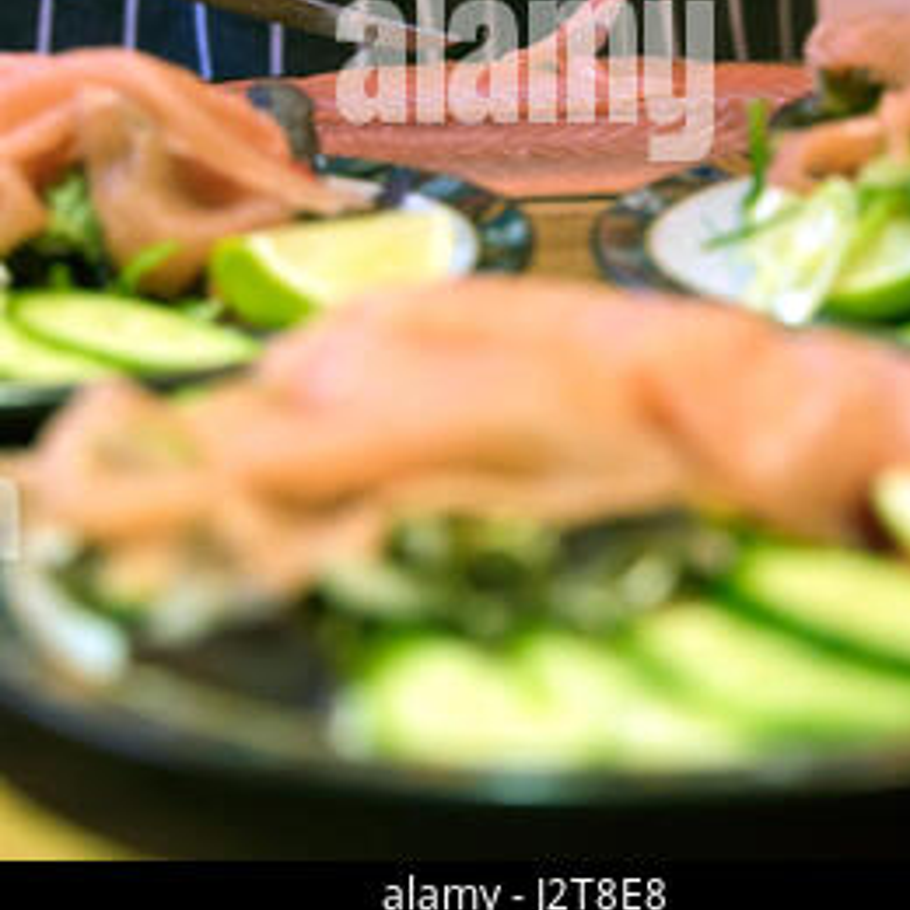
Out of the smoked salmon pile located at x=484, y=428 and the lime wedge located at x=334, y=260, closest to the camera is the smoked salmon pile.
Along the camera's viewing axis, the cucumber slice located at x=782, y=677 is 611 mm out.
The z-distance from the camera to the point at x=652, y=435 is 653 mm.
Of the point at x=642, y=243 and the point at x=484, y=337, the one nearer the lens is the point at x=484, y=337.
The point at x=526, y=617 has a depth from the camera of 620 mm.
The smoked salmon pile located at x=484, y=428 lies at a distance from the point at x=484, y=337 of about 33 mm.
